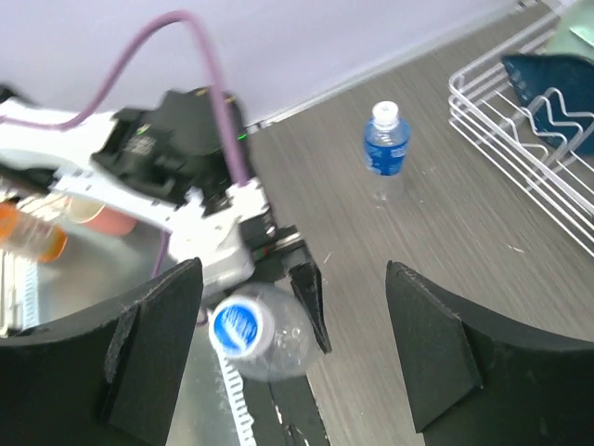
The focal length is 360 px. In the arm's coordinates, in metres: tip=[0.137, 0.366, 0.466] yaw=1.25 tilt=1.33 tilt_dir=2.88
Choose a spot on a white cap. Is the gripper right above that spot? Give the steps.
White cap: at (242, 322)
Where the gripper would land: (359, 360)
Offset right in the picture ~ -0.034 m
Offset up in the picture ~ -0.015 m (measured in the arm's xy plane; from this camera angle, the point appears above the landing spot)
Picture right, in the arm's axes = (cos(yaw), sin(yaw)) = (cos(1.25), sin(1.25)) = (0.315, 0.949)
Picture up, in the arm's axes = (-sin(yaw), cos(yaw)) = (-0.949, 0.315)
Move = offset right * picture right + offset up * picture up = -0.034 * (0.315, 0.949) + (-0.015) * (-0.949, 0.315) = (0.004, -0.037) m
Goal = tip + move = (0.137, 0.366) + (0.004, -0.037) = (0.141, 0.329) m
Distance to move = sqrt(0.004**2 + (-0.037)**2) = 0.037 m
Lined up (within 0.02 m)? 0.037 >= 0.02, so no
